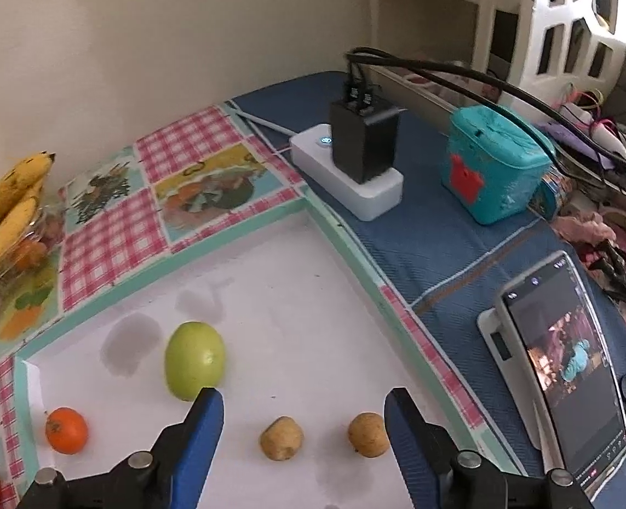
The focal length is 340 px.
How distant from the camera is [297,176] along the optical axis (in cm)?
30.8

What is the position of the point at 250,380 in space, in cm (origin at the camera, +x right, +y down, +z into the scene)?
(-4.1, 8.1, 20.3)

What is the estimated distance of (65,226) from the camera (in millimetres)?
329

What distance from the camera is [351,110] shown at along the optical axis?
22.8 cm

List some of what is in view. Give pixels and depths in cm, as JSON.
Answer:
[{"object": "green fruit", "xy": [195, 353], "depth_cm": 18.0}]

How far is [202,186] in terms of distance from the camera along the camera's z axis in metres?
0.32

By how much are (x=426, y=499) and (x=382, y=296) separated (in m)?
0.15

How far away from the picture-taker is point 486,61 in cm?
30.7

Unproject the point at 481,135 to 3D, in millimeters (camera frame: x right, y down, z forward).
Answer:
(130, -97, 228)

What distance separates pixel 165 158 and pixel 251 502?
1.215 ft

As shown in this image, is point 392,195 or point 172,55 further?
point 172,55

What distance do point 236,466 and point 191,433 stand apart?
0.400 ft

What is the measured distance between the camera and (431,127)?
1.221ft

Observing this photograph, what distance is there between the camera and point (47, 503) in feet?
0.14

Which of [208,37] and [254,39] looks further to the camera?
[254,39]

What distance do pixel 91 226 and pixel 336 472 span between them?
346 mm

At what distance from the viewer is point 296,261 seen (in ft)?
0.83

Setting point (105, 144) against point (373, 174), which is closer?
point (373, 174)
